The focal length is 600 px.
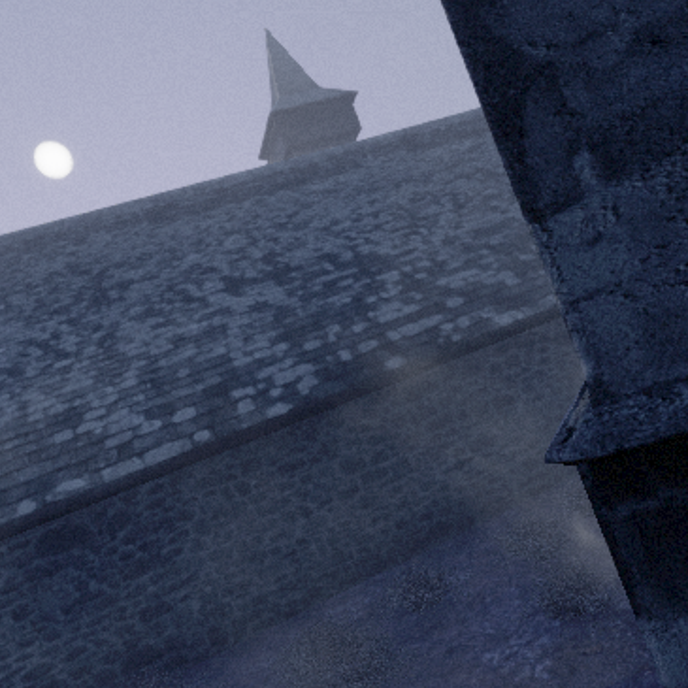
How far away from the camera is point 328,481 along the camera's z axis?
30.3 ft

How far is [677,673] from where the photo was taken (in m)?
2.11

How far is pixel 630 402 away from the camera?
2.11 m

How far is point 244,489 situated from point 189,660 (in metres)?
2.53

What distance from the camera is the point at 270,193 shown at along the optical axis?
15816mm

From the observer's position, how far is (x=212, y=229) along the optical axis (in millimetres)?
14425

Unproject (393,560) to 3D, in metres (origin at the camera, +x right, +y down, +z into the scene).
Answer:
(0.79, 3.46, 9.27)

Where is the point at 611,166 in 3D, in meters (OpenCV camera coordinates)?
(0.93, -0.60, 2.10)

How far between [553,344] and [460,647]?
6039 millimetres

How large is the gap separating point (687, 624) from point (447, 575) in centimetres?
635

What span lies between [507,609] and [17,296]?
36.8ft

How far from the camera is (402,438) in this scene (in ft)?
31.5

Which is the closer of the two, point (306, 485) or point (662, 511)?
point (662, 511)

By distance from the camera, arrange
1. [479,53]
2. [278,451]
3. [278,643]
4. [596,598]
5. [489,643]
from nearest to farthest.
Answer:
[479,53]
[596,598]
[489,643]
[278,643]
[278,451]

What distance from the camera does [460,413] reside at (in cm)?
990

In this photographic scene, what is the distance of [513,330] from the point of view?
1015 centimetres

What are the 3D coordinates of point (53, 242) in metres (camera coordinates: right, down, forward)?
(-6.72, -2.29, 14.70)

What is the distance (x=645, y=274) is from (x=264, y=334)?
894 cm

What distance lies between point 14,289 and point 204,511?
24.0 feet

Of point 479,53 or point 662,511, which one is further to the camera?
point 479,53

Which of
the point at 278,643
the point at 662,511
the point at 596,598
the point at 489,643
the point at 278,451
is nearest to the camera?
the point at 662,511

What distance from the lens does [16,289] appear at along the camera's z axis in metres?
13.0
